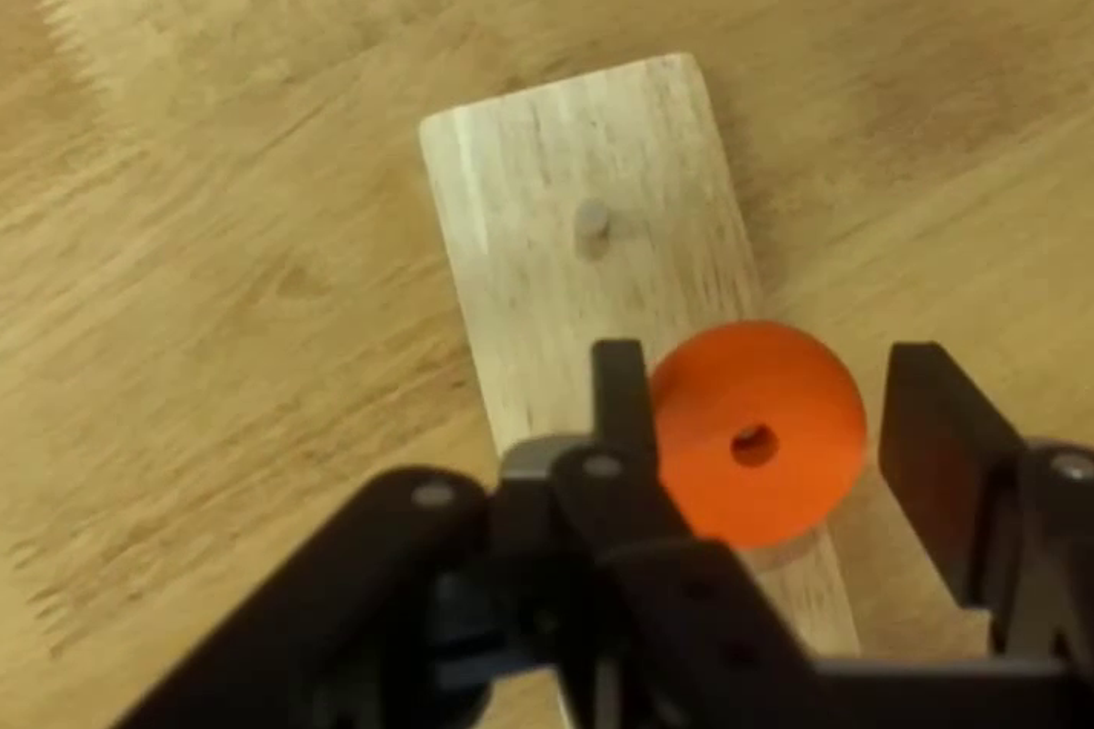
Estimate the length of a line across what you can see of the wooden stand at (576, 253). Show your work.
Actual size ~ 5.4 cm
Edge pixels: (455, 286), (738, 211)
Size in pixels = sqrt((738 - 455)**2 + (286 - 211)**2) = 293 px
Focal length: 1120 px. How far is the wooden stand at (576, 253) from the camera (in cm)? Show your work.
Depth = focal length * actual size / size in pixels = 1120 * 5.4 / 293 = 20.6 cm
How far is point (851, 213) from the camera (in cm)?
21.9
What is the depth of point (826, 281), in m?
0.217
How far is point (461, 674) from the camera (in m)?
0.118
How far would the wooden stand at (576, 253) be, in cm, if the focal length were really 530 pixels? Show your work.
Depth = focal length * actual size / size in pixels = 530 * 5.4 / 293 = 9.8 cm
